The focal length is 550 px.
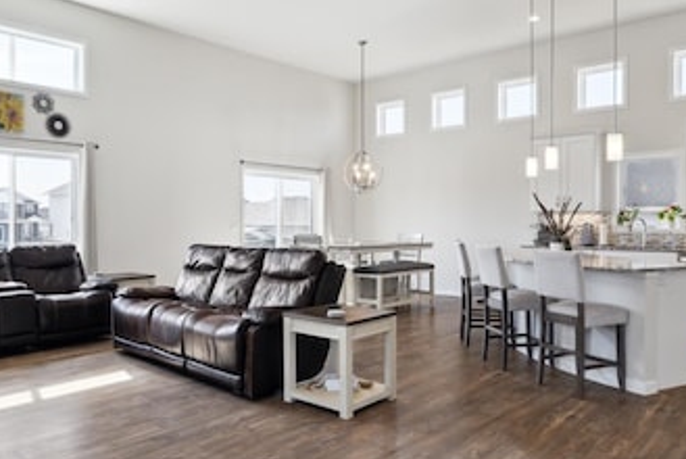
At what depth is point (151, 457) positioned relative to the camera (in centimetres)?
281

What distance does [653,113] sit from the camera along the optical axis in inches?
279

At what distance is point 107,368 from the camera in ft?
14.8

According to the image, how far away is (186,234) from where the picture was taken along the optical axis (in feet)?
24.7

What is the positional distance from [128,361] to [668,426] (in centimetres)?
402

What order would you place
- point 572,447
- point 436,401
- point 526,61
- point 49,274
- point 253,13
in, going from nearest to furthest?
point 572,447 < point 436,401 < point 49,274 < point 253,13 < point 526,61

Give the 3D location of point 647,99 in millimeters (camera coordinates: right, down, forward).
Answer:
(3771, -1627, 7129)

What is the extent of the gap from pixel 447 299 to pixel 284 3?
484 cm

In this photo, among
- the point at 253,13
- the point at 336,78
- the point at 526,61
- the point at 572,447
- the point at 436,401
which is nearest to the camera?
the point at 572,447

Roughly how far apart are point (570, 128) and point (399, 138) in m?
2.90

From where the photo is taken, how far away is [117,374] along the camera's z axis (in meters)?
4.32

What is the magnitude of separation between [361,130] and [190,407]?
7240 mm

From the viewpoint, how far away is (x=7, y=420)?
328 centimetres

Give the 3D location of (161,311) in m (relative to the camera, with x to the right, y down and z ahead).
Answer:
(-1.49, 0.67, 4.41)

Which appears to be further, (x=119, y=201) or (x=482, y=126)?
(x=482, y=126)

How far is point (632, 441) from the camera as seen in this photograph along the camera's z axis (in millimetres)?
3172

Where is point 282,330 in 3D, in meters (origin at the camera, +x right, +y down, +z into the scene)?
(-0.44, 0.72, 3.92)

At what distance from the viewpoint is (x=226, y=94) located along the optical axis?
317 inches

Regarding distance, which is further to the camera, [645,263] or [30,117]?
[30,117]

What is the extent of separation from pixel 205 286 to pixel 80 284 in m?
1.73

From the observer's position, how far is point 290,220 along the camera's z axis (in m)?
9.39

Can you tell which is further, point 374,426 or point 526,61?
point 526,61

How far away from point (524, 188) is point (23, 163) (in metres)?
6.55
